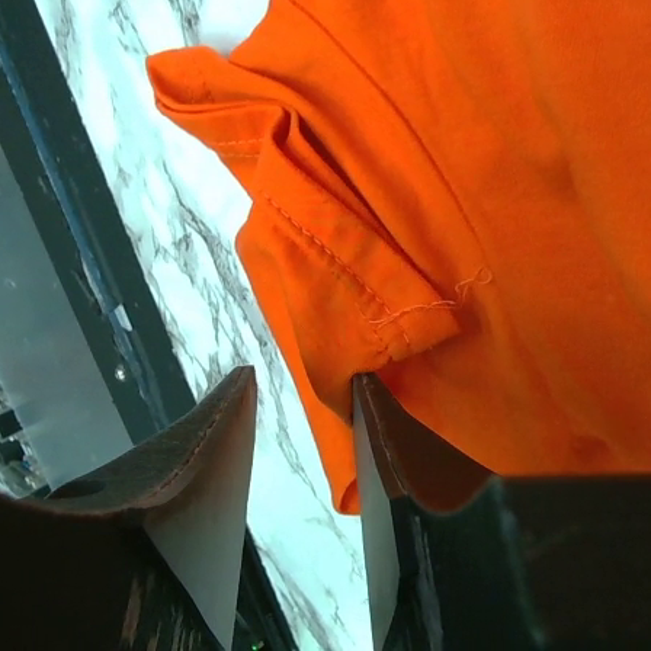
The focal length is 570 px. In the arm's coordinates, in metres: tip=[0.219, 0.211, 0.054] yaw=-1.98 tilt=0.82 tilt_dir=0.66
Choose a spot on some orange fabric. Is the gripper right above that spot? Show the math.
Orange fabric: at (512, 163)
Spot straight below the gripper: (322, 368)
Offset right in the image ≈ 0.032 m
Offset up in the image ≈ 0.055 m
Image right, in the arm's axes = (cos(yaw), sin(yaw)) = (cos(-1.98), sin(-1.98)) = (-0.398, -0.917)
Image up, in the arm's axes = (-sin(yaw), cos(yaw)) = (0.917, -0.398)
Move = offset right · image right + offset up · image up = 0.032 · (-0.398, -0.917) + 0.055 · (0.917, -0.398) = (0.038, -0.051) m
Goal = tip + move = (0.219, 0.211) + (0.038, -0.051) = (0.257, 0.160) m
Distance to move = √(0.038² + (-0.051)²) = 0.064 m
Lined up (within 0.02 m)? 0.064 ≥ 0.02, so no
